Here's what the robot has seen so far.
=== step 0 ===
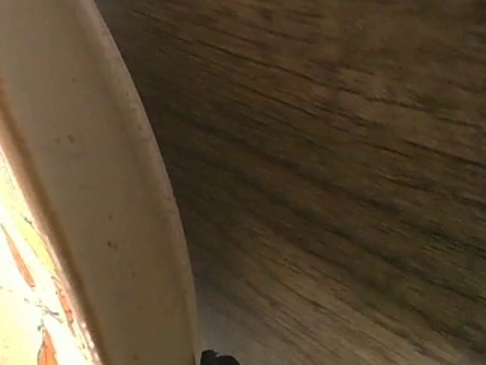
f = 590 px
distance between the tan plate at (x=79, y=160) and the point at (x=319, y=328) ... 71 mm
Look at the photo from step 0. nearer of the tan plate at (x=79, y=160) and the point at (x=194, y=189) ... the tan plate at (x=79, y=160)
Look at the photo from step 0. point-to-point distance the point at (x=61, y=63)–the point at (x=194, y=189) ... 77 mm
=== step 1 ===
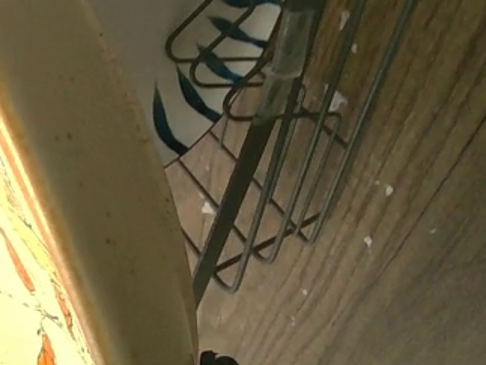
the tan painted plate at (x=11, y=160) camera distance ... 55 mm
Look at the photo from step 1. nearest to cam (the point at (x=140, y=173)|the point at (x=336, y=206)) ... the point at (x=140, y=173)
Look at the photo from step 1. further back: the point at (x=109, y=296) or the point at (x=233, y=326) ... the point at (x=233, y=326)
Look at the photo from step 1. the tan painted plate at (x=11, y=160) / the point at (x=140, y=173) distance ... 22 mm
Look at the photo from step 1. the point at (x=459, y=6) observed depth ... 257 mm
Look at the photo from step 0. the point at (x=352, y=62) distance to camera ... 89 mm
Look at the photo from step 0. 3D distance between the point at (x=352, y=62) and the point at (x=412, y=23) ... 12 mm
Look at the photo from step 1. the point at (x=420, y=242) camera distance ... 295 mm
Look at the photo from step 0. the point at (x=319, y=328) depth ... 117 mm
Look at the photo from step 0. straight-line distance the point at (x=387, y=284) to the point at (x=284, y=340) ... 37 mm
